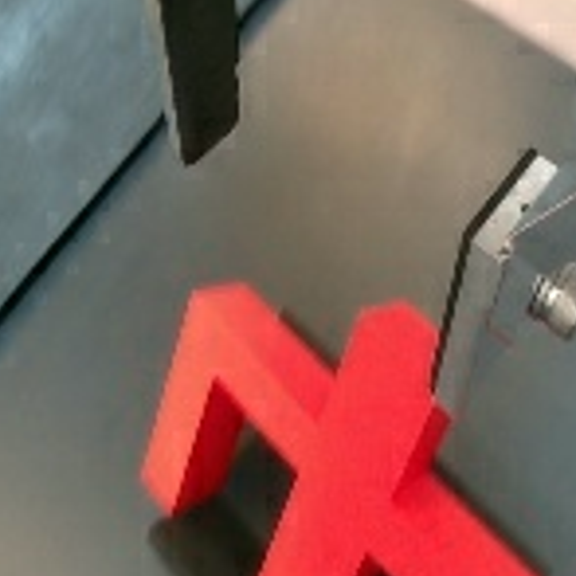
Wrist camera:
(1) Which is nearer to us in this shot, the spot at (546,150) or the spot at (574,378)?
Solution: The spot at (574,378)
(2) In this picture, how far from the camera is the spot at (64,201)? No need to be exact.
Solution: Approximately 34 centimetres
(3) Say the depth of the spot at (413,284). No need to be exact.
Solution: Approximately 29 centimetres
(4) is the spot at (13,487) behind the spot at (460,499) depth-wise
Solution: Yes
(5) What's the depth of the spot at (444,562) in this frame? No need to be exact.
Solution: Approximately 18 centimetres
